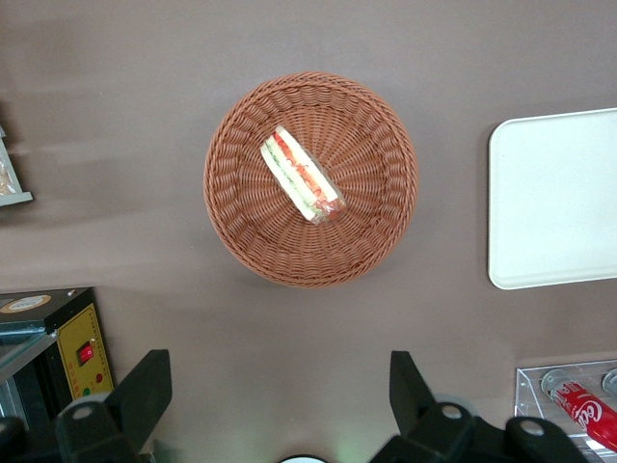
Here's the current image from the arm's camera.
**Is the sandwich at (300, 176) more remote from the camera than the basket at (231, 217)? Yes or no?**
No

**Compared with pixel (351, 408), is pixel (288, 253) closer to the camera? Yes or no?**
Yes

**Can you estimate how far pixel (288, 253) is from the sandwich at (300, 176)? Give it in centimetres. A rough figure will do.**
About 15cm

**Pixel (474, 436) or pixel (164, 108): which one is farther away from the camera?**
Pixel (164, 108)

